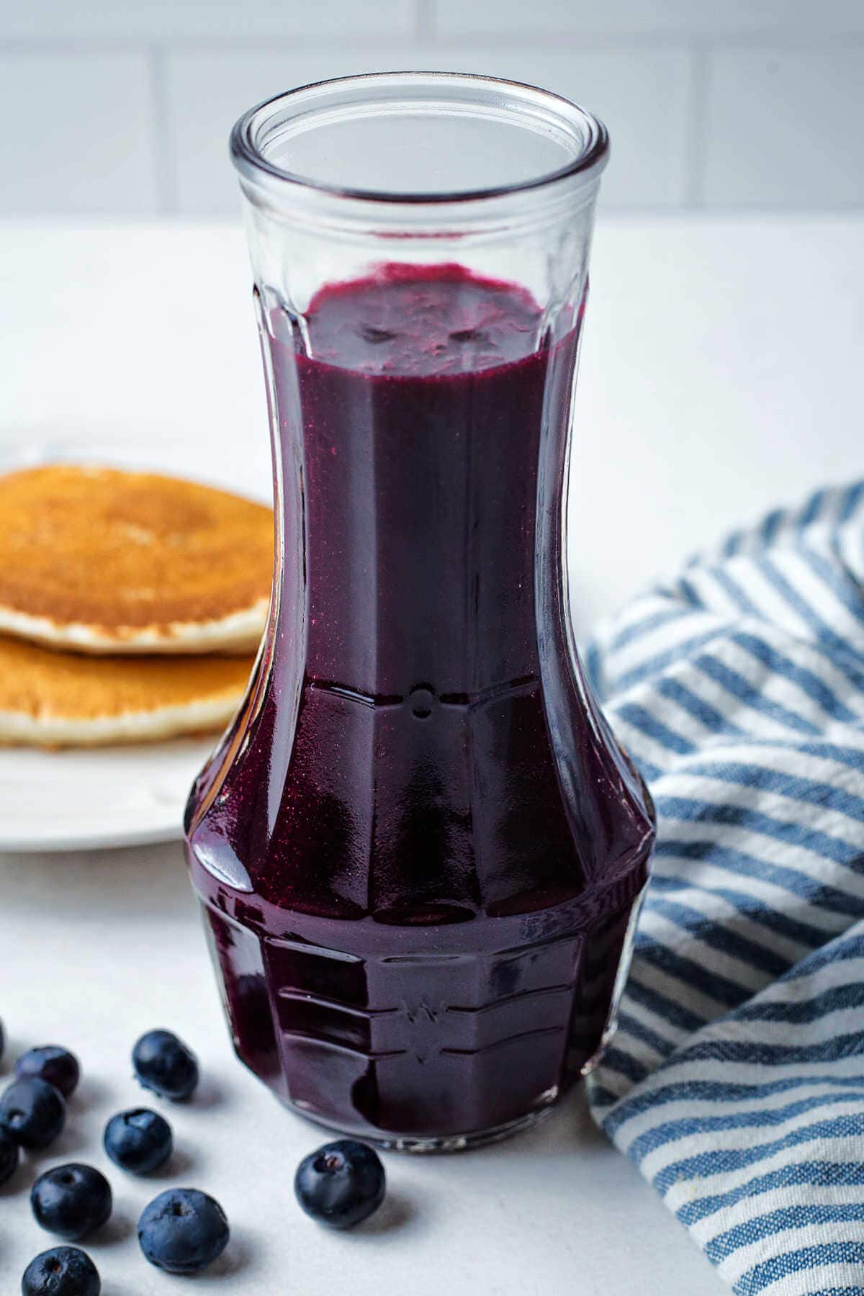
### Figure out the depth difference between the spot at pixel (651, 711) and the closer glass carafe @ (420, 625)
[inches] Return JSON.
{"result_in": 5.1}

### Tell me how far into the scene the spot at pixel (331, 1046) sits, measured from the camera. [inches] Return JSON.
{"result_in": 18.3}

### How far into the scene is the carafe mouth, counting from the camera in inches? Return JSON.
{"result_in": 17.2}

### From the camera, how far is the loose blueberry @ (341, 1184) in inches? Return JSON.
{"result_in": 17.8}

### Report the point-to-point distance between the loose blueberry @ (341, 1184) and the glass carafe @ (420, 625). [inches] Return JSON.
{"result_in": 4.2}

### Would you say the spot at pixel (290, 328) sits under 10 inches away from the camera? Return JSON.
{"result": false}

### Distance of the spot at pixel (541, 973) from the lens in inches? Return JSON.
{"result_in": 18.0}

